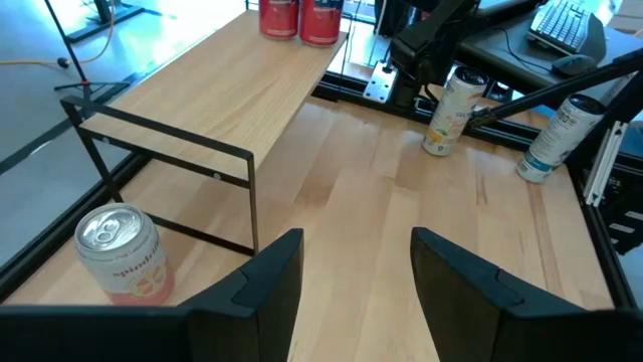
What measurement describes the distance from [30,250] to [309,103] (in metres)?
0.50

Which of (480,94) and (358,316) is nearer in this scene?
(358,316)

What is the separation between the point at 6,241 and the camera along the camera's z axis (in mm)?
1253

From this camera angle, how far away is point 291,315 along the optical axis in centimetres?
8.6

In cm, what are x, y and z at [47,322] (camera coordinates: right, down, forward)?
(-3.1, 1.5, 3.6)

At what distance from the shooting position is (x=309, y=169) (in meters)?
0.55

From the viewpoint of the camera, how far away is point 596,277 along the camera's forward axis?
1.545ft

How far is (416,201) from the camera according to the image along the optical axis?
1.731 ft

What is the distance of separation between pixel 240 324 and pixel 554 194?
683 millimetres

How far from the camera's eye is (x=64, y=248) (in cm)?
39.8

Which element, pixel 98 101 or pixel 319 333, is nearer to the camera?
pixel 319 333

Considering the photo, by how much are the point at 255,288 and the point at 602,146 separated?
735mm

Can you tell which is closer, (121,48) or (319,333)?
(319,333)

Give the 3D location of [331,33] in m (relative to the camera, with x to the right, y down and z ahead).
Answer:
(0.011, -0.244, 0.524)

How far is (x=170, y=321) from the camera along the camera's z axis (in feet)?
0.12

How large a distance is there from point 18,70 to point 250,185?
2.63 m

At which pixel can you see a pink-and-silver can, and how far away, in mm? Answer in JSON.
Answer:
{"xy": [120, 255], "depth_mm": 285}

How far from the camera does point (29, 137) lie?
65.49 inches
